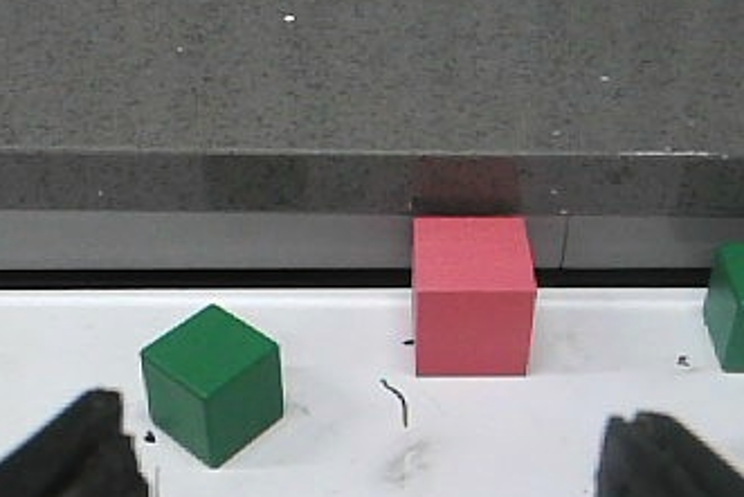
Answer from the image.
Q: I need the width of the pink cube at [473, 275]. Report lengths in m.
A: 0.059 m
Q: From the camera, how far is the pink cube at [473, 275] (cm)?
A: 54.6 cm
